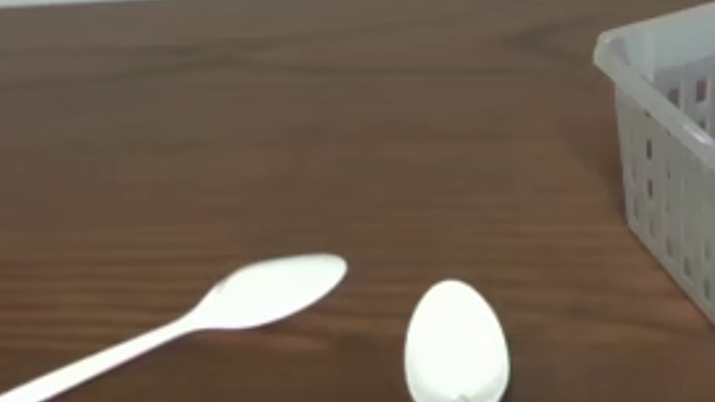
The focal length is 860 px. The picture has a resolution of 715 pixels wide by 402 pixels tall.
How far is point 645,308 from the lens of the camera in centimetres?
32.4

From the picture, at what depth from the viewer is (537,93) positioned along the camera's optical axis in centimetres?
46.8

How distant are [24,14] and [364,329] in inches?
17.74

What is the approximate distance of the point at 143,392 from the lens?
0.343 meters

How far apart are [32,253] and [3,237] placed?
0.024 m

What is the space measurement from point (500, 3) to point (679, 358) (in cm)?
32.7

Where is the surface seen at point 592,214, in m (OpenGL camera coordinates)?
(0.107, -0.006, -0.375)

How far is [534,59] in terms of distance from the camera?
0.498m

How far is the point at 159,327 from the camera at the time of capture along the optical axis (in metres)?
0.371

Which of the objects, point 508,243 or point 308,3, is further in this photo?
point 308,3

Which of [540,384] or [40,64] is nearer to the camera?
[540,384]

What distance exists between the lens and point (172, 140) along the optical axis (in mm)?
492

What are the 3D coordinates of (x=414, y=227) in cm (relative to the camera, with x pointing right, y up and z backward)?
(2.7, -1.2, -39.3)

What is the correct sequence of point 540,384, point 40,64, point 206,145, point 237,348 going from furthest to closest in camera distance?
point 40,64
point 206,145
point 237,348
point 540,384

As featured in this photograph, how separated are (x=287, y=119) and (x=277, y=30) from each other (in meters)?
0.122

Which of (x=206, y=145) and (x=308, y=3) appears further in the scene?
(x=308, y=3)

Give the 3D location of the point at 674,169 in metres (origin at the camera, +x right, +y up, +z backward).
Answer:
(0.113, 0.011, -0.290)

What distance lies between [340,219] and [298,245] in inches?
0.92

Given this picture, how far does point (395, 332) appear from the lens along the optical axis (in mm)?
341

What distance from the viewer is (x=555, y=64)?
19.23 inches

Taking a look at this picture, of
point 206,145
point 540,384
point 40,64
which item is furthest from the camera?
point 40,64

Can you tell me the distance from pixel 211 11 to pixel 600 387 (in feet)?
1.412

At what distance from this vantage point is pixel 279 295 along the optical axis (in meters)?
0.368
